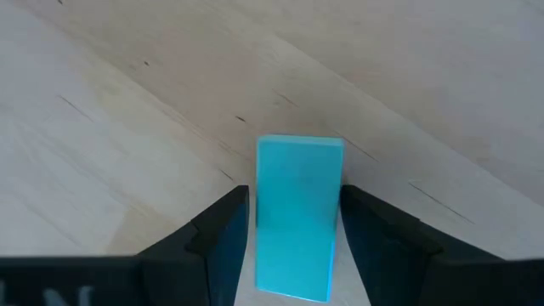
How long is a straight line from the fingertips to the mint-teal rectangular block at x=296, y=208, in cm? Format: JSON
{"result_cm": 1.3}
